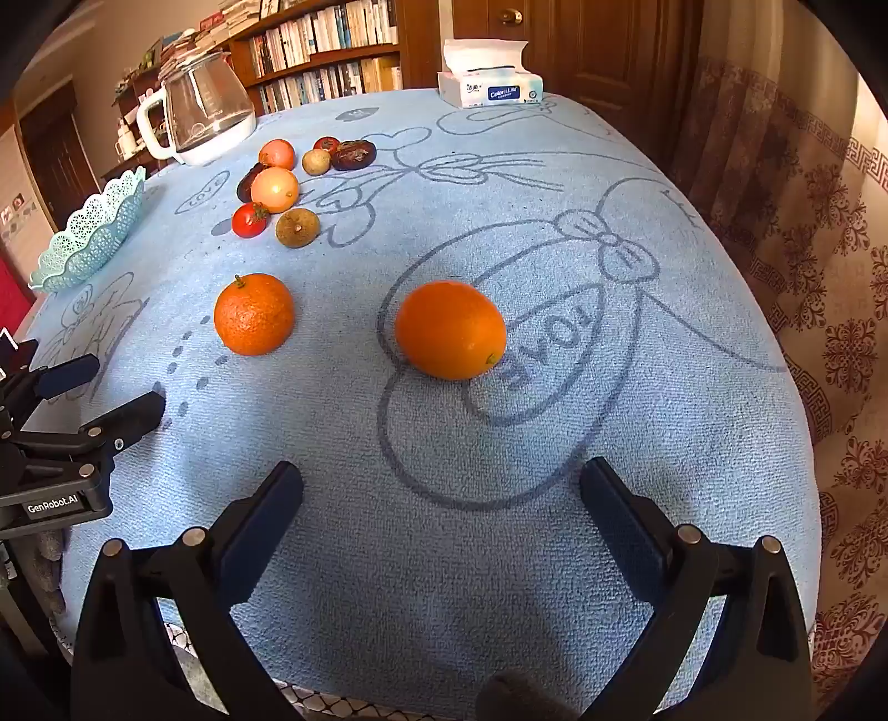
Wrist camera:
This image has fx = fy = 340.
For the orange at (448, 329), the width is 4 centimeters.
